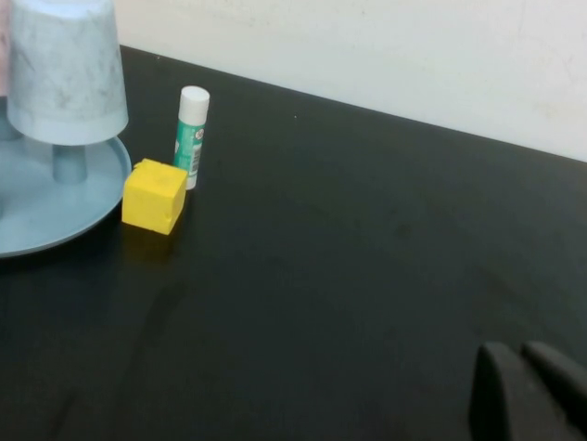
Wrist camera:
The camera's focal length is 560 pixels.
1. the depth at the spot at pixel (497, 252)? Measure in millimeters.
464
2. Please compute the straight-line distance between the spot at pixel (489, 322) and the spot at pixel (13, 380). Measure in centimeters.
30.3
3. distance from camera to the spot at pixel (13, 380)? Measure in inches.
11.0
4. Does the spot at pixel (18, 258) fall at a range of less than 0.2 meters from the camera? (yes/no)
no
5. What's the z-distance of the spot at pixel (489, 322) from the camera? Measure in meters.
0.400
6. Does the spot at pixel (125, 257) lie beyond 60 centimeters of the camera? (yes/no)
no
